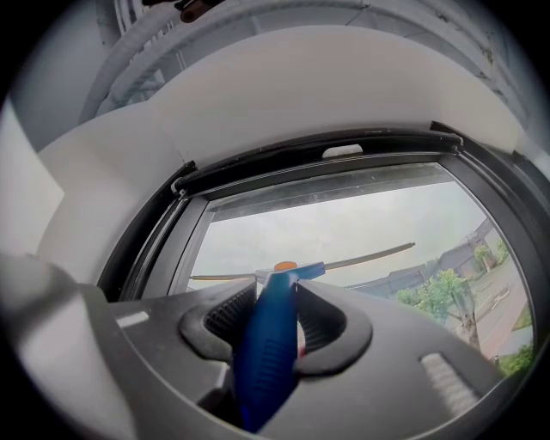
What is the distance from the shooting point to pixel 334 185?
0.292 m

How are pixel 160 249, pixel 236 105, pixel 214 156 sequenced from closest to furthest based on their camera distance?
pixel 160 249 < pixel 236 105 < pixel 214 156

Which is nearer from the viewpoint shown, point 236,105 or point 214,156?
point 236,105

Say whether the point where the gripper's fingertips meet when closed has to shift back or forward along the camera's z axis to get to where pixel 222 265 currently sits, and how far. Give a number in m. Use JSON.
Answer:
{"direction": "forward", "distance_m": 0.147}

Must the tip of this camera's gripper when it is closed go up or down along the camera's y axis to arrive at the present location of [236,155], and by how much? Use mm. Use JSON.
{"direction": "up", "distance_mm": 186}

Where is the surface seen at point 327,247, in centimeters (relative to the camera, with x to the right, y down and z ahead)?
(8.9, 5.3, 21.6)

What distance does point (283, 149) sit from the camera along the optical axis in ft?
0.746

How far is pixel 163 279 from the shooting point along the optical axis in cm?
19.2

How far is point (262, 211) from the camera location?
30.7 centimetres

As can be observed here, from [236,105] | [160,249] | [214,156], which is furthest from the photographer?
[214,156]

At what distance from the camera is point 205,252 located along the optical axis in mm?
284

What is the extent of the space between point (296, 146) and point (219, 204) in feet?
0.878

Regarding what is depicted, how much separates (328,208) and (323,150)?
0.116 meters

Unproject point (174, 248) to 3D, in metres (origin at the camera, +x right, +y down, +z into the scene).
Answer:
(-0.222, 0.067, 0.235)

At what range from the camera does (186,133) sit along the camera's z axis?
1.004 feet

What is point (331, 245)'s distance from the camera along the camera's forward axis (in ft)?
0.713

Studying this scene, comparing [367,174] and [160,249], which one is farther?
[367,174]

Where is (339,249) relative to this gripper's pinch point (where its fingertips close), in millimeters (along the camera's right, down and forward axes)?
(115, 2, 102)

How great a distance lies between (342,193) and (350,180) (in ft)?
0.162

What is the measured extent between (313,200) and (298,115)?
0.231 meters

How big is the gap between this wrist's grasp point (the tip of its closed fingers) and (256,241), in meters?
0.164

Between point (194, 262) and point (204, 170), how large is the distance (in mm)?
219

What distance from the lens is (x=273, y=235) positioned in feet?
0.864

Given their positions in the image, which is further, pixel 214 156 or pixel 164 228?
pixel 214 156

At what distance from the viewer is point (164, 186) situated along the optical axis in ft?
0.902

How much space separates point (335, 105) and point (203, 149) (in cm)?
40.5

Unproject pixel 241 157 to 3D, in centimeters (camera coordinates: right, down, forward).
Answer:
(-7.3, -12.3, 24.5)
